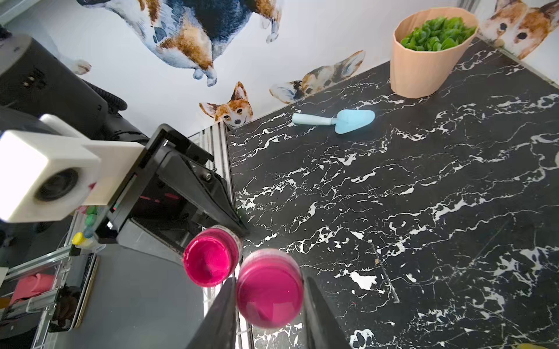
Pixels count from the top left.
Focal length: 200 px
camera-to-pink lid at (270, 281) distance - 9 cm.
the pink lid at (270, 281) grip opening - 3 cm.
